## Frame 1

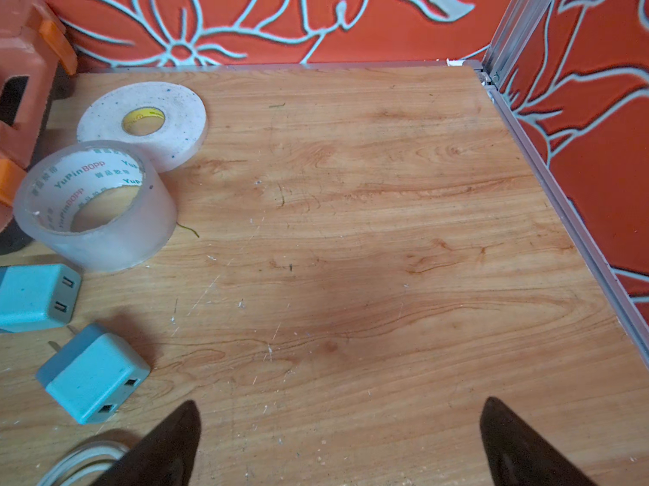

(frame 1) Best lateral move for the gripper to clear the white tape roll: right.
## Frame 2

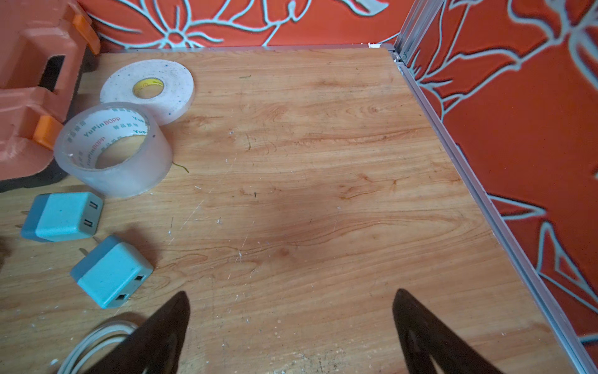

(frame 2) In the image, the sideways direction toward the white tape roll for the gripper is left.
